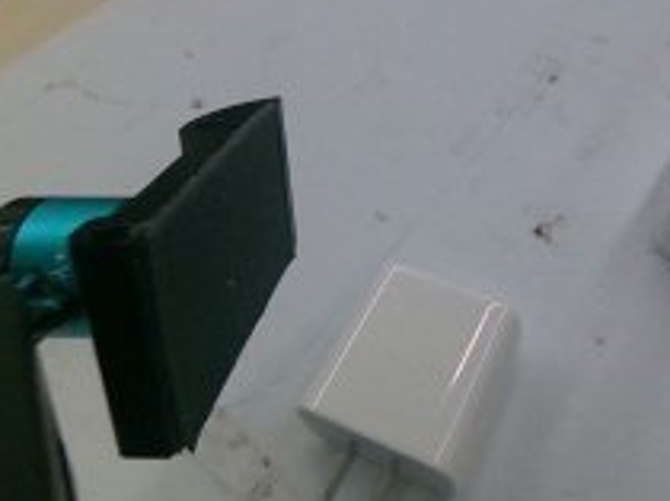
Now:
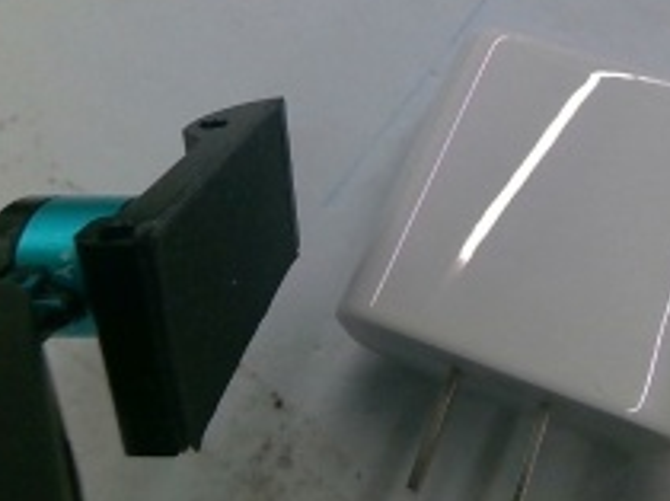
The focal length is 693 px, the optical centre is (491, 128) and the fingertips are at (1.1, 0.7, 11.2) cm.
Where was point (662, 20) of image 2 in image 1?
[508, 246]
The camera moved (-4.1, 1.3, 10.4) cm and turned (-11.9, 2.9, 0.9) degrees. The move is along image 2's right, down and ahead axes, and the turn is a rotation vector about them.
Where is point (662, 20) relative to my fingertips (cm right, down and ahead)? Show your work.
Same point in image 1: (508, 246)
Lens distortion: small
Corrected for the turn = (508, 246) rotated by (11.9, -2.9, -0.9) degrees = (474, 101)
Parallax in x = 474 - 662 = -188 px
Pixels from centre = 474 - 491 = -17 px
Depth = (focal length * move right - pixels from centre * move ahead) / parallax = (693 * (-4.1) - (-17) * 10.4) / (-188) = (-2841.3 - (-176.8)) / (-188) = -2664.5 / (-188) = 14.2 cm
Right of the camera = (x - centre x) * depth / focal length = (662 - 491) * 14.2 / 693 = 3.5 cm
Down from the camera = (y - centre y) * depth / focal length = (20 - 128) * 14.2 / 693 = -2.2 cm
Offset = (right, down, depth) - fingertips = (3.5, -2.2, 14.2) - (1.1, 0.7, 11.2) = (2.4, -2.9, 3.0) cm
Between the fingers? no
